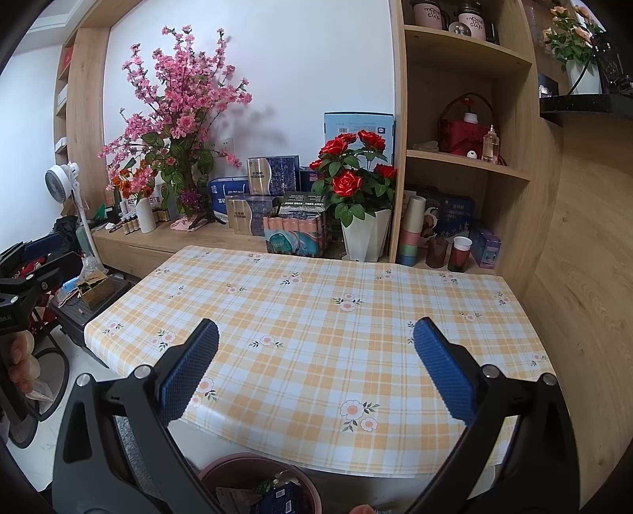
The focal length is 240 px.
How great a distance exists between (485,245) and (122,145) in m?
1.55

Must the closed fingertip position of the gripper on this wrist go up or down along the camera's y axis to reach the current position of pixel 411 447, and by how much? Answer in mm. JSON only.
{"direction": "down", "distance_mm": 259}

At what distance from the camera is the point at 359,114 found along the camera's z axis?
2.637 ft

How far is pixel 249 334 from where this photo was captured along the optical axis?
0.49m

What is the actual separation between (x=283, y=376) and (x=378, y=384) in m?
0.17

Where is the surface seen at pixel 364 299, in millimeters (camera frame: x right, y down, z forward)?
(118, 115, 601)

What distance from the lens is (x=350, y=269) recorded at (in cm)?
72.6

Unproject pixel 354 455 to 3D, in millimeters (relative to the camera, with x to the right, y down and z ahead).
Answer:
(55, 298, 265)

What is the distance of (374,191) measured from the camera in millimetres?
673

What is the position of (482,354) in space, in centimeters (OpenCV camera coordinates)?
(35.3, 21.6, 40.2)

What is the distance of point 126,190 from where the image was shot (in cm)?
102.0

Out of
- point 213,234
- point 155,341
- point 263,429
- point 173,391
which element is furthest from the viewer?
point 213,234

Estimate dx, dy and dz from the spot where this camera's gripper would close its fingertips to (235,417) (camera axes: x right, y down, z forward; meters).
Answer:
(-0.134, 0.233, 0.188)

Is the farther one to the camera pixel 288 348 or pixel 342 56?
pixel 342 56

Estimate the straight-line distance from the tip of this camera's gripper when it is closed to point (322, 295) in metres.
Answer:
0.49

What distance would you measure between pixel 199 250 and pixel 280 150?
570mm

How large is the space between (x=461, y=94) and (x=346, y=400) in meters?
1.05

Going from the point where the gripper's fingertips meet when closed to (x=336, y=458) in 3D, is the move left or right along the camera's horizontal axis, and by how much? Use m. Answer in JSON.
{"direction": "right", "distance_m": 0.027}

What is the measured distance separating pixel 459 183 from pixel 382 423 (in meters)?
0.92

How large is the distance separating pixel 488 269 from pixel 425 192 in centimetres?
37.1

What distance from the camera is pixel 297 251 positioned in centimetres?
81.6

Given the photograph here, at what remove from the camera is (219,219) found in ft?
3.85

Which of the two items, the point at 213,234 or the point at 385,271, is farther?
the point at 213,234

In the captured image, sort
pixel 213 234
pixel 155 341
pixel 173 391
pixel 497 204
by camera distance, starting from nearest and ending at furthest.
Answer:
pixel 173 391
pixel 155 341
pixel 497 204
pixel 213 234

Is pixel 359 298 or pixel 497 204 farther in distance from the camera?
pixel 497 204

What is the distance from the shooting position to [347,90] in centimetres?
83.8

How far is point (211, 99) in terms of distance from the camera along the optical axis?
734mm
